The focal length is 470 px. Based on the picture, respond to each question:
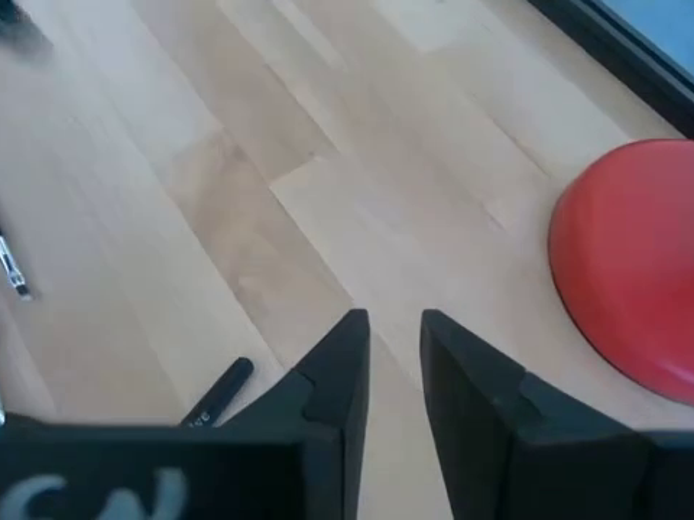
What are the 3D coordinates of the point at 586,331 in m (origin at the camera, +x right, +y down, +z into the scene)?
(0.121, 0.036, 0.234)

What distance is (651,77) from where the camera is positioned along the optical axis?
30.0cm

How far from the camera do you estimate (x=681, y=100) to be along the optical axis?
0.29 metres

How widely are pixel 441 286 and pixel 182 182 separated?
0.504ft

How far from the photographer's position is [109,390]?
216 millimetres

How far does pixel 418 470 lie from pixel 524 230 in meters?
0.14

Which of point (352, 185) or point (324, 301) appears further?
point (352, 185)

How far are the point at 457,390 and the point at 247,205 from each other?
0.20 m

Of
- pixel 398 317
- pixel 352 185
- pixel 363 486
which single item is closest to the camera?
pixel 363 486

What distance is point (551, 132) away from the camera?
29.3 centimetres

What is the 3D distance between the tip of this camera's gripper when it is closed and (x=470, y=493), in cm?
3.9

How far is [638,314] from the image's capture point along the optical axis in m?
0.22

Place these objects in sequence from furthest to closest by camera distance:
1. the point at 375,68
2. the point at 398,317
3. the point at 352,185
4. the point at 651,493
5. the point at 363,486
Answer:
the point at 375,68 > the point at 352,185 > the point at 398,317 > the point at 363,486 > the point at 651,493

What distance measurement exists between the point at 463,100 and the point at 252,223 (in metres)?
0.16

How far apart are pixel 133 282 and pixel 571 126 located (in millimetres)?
275

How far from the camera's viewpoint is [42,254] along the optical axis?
9.50 inches

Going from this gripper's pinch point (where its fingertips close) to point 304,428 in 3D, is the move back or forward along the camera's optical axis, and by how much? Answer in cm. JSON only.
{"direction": "back", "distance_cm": 5.1}

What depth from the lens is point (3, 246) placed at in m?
0.24

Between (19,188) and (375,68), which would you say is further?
(375,68)

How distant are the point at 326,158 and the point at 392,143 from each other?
0.136ft

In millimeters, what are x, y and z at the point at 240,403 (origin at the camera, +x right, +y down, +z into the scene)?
(-49, 66, 216)

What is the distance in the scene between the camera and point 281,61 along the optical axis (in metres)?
0.30

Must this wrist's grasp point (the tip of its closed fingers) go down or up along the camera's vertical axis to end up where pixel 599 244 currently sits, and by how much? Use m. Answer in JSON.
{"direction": "up", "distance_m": 0.026}

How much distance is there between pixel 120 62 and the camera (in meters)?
0.30

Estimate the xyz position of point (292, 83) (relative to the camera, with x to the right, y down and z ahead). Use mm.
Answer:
(-34, -112, 298)

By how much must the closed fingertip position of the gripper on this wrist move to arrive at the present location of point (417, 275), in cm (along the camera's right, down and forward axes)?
(2.5, -1.1, 13.9)
